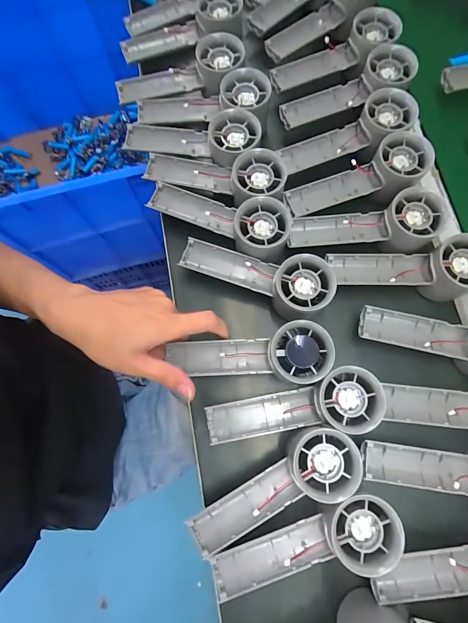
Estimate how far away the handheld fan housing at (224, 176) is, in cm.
36.3
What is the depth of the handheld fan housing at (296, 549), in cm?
27.9
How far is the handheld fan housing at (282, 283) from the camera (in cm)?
32.7
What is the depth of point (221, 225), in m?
0.329
